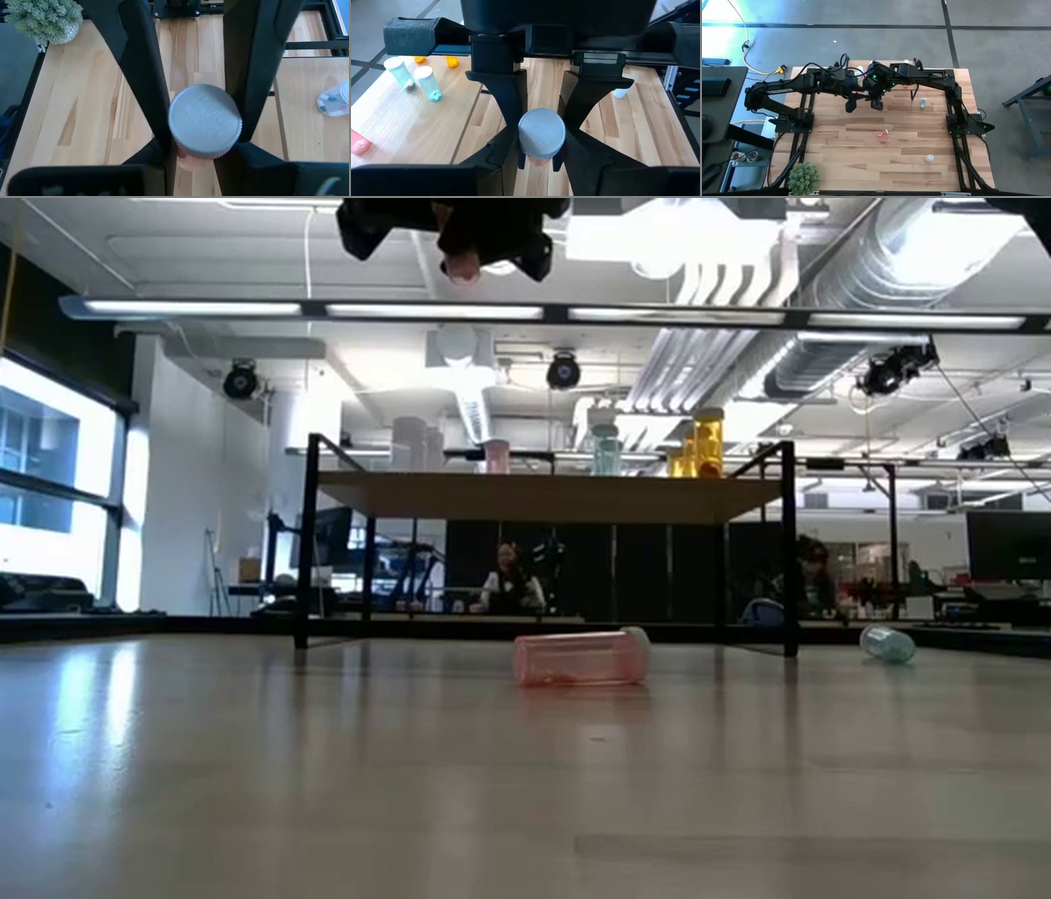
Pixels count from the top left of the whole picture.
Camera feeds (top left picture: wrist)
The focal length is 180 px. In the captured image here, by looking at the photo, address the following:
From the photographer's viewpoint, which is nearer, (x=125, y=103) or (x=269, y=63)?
(x=269, y=63)

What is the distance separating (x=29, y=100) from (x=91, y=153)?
0.221 meters

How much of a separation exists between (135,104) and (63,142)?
0.178 m

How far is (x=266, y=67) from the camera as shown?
0.064 meters

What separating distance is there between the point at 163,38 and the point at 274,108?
1.032 ft

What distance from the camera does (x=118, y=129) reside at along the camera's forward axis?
389 mm

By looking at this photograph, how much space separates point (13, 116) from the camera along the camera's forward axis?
42.1 centimetres

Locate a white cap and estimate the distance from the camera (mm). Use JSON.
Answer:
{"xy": [204, 120], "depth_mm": 64}

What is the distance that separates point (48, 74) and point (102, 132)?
0.745ft

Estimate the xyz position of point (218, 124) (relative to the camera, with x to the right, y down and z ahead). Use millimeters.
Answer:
(14, 9, 64)

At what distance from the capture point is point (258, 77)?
0.066 meters

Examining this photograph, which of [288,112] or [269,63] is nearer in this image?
[269,63]

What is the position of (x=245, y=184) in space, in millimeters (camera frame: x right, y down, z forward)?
(23, 30, 60)

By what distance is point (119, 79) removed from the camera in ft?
1.413

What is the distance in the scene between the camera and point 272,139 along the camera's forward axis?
0.358 m

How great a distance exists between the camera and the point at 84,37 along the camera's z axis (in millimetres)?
483

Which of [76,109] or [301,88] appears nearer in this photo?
[301,88]

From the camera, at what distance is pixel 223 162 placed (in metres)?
0.079
